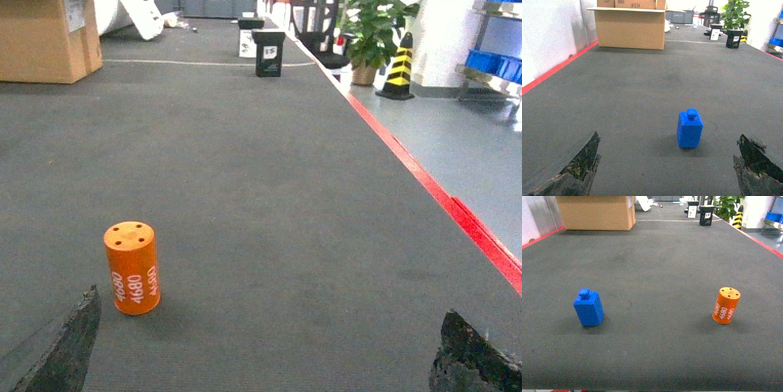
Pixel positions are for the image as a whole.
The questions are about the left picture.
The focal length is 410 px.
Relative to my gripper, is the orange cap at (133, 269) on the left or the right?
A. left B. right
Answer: A
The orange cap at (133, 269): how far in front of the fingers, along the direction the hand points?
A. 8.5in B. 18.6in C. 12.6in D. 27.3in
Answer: A
